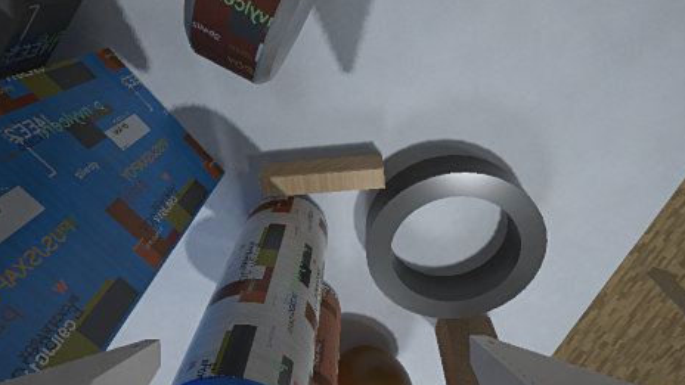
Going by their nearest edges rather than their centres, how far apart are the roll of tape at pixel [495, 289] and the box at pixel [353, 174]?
0.2 in
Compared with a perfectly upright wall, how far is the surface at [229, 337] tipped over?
0 deg
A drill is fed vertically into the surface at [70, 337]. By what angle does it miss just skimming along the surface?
0 deg
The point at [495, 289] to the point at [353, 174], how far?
4.6 in
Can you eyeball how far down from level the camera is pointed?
61 deg
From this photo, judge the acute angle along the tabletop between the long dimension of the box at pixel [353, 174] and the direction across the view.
6 deg
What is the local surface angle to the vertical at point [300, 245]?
0 deg
